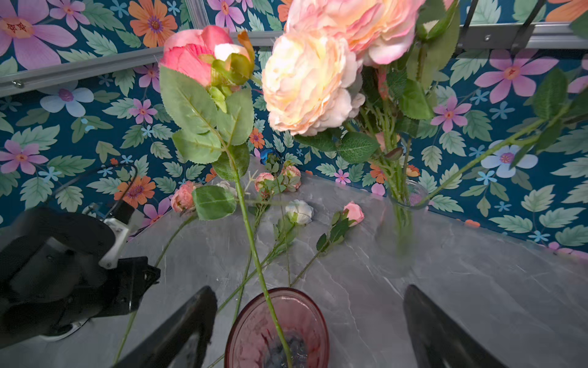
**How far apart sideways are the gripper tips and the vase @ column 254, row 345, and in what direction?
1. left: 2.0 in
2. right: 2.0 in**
1

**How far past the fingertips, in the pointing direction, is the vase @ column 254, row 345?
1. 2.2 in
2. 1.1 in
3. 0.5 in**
1

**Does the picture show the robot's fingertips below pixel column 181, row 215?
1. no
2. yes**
2

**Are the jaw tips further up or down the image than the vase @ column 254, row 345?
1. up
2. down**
1

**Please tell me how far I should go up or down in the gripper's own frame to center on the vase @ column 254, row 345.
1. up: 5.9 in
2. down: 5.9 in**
2

